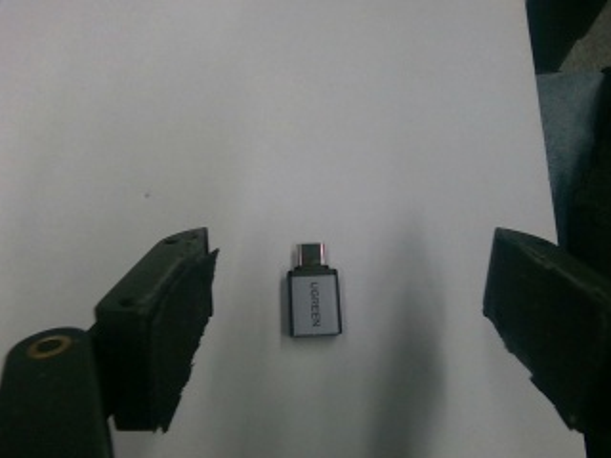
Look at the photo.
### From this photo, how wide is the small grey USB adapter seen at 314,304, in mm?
14

